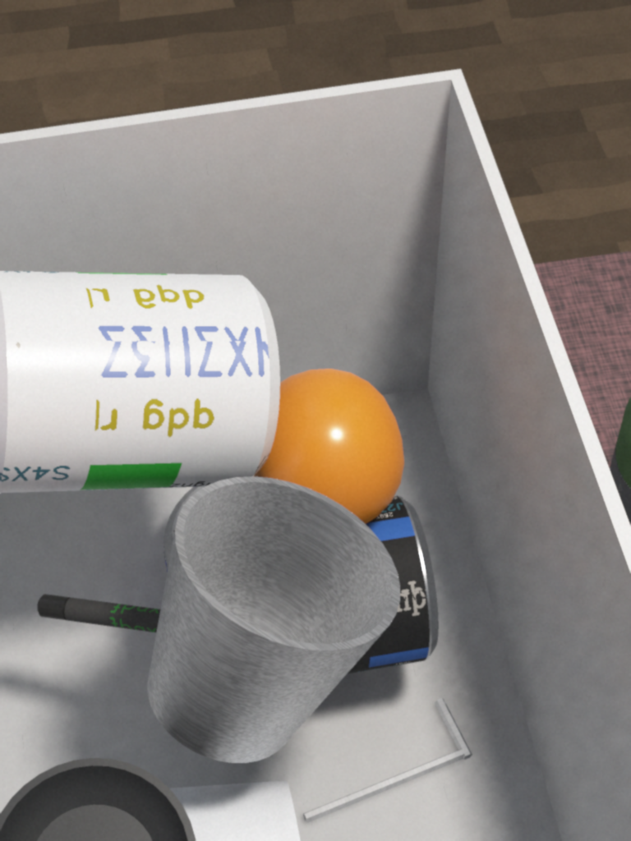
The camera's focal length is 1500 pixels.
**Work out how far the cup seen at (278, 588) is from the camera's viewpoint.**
58.9 cm

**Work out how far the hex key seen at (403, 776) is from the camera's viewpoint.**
68.1 cm

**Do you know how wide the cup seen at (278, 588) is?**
10.4 cm

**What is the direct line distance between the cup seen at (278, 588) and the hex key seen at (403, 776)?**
14.3 cm

